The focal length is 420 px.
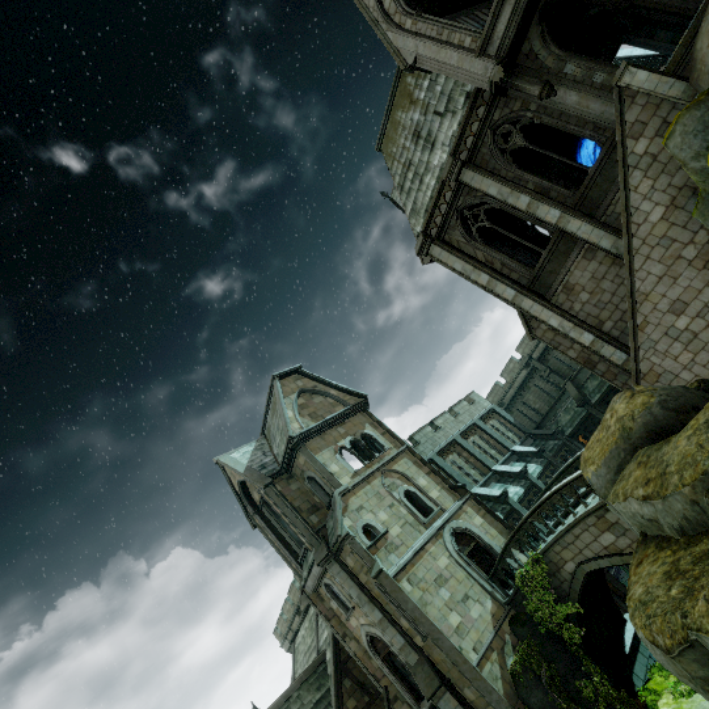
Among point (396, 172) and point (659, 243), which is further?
point (396, 172)

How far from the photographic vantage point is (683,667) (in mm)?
4462

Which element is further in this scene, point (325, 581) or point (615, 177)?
point (325, 581)

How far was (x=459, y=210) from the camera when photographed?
18.7 metres

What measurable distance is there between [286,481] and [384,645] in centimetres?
965

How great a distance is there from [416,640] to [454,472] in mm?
11312

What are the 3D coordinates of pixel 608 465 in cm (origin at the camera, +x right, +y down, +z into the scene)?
(503, 222, 816)

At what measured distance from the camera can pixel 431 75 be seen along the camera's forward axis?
62.7 ft

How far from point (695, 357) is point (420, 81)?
1643cm

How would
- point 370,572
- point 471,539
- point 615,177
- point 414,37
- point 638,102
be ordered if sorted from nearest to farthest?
point 638,102 < point 615,177 < point 414,37 < point 370,572 < point 471,539

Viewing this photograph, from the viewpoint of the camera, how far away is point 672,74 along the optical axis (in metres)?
10.7

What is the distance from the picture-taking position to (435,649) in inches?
707

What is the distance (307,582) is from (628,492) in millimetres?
20202

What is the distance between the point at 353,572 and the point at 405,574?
3.19m

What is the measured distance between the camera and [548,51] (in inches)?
590

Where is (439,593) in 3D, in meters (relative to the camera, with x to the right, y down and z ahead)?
(3.84, 10.76, 18.46)

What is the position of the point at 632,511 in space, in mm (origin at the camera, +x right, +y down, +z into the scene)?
(4521, 2572, 6684)

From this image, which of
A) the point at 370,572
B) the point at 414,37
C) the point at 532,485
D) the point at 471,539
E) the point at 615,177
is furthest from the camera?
the point at 532,485

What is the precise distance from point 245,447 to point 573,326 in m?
20.5

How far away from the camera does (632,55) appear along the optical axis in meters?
23.1

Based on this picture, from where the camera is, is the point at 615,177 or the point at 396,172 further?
the point at 396,172

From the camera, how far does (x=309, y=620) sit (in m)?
31.7

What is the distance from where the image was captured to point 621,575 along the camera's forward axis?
2938cm
